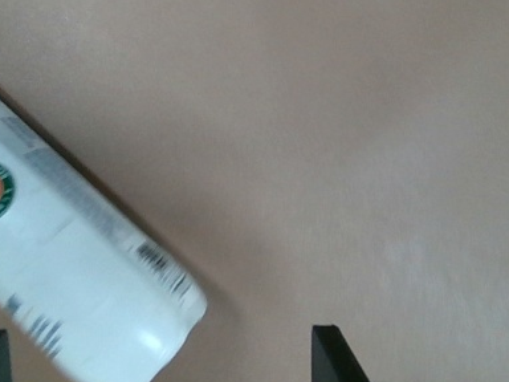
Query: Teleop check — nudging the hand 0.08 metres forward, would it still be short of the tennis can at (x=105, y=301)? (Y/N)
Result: N
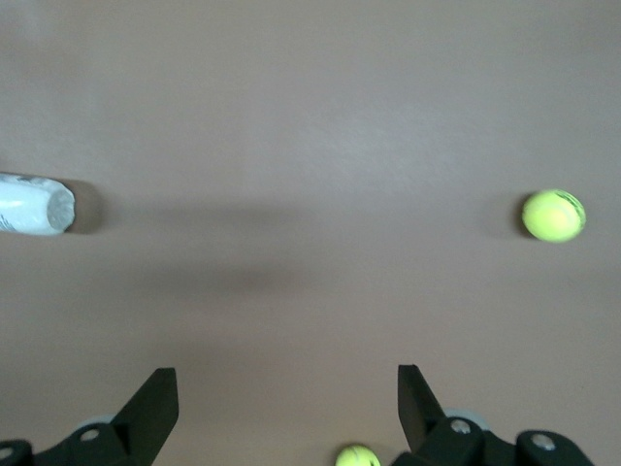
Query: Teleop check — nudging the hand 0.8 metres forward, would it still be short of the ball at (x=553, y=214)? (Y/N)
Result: N
